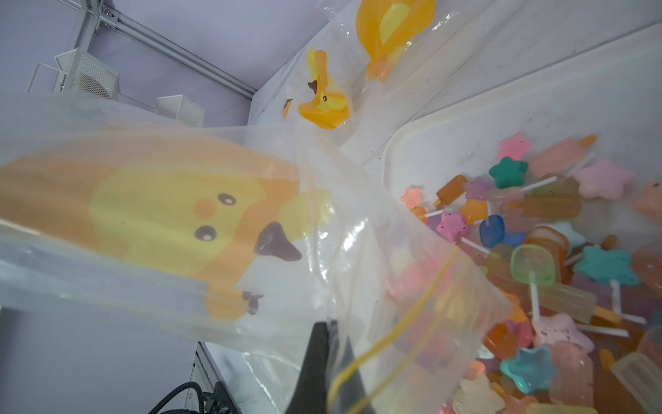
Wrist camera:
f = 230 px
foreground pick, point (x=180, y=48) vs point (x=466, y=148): point (x=466, y=148)
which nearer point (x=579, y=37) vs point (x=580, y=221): point (x=580, y=221)
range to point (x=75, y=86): 42.0 cm
